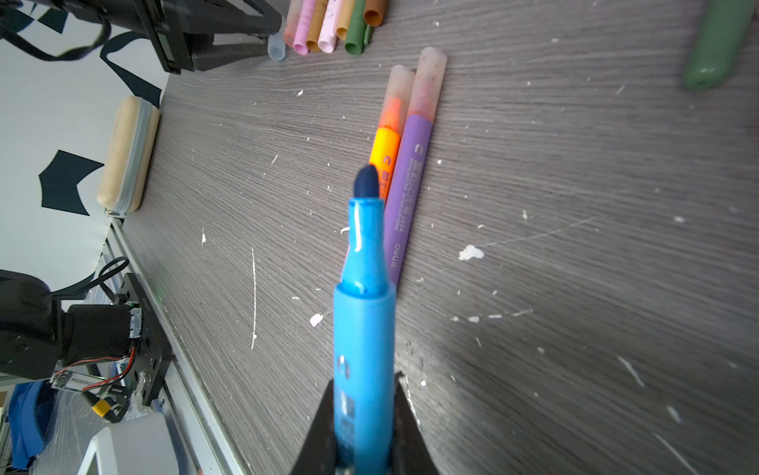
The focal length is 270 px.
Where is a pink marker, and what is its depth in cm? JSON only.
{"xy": [328, 35], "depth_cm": 20.1}
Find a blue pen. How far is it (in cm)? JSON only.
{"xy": [367, 456], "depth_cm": 5.8}
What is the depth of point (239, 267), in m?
0.24
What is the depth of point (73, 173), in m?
0.47
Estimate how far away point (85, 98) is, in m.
0.45
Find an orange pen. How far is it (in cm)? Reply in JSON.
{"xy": [386, 145], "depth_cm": 15.2}
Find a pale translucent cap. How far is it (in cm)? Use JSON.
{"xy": [425, 93], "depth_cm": 14.4}
